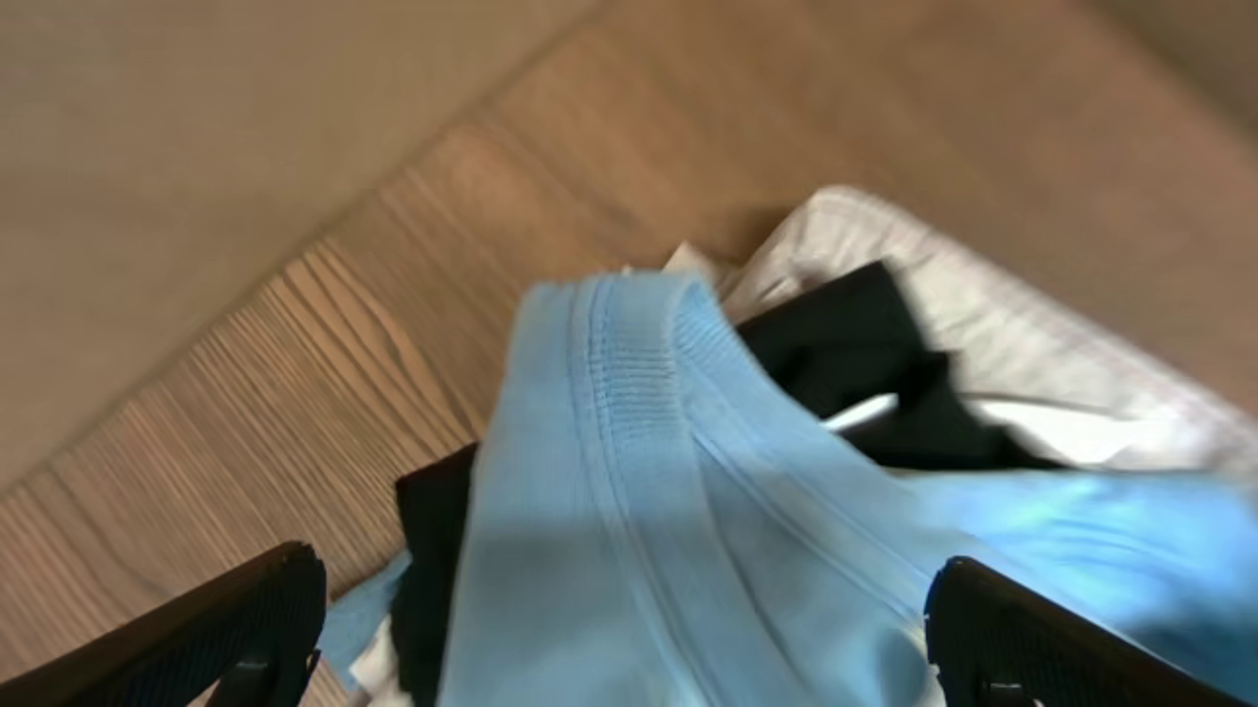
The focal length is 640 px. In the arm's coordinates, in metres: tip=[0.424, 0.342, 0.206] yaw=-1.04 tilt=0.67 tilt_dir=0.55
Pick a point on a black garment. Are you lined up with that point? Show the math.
Black garment: at (836, 344)
Spot straight below the gripper: (635, 521)
Gap right in the image ≈ 0.059 m
Gap up in the image ≈ 0.055 m
Image right, in the arm's axes = (cos(yaw), sin(yaw)) = (cos(-1.04), sin(-1.04)) = (0.506, -0.862)
Image up, in the arm's axes = (-sin(yaw), cos(yaw)) = (0.862, 0.506)
Move = gap right × image right + gap up × image up = 0.059 × (0.506, -0.862) + 0.055 × (0.862, 0.506) = (0.077, -0.023) m
Goal = tip + move = (0.424, 0.342) + (0.077, -0.023) = (0.501, 0.319) m
Length of the move = √(0.077² + (-0.023)²) = 0.080 m
Lined up (within 0.02 m)? 0.080 ≥ 0.02, so no
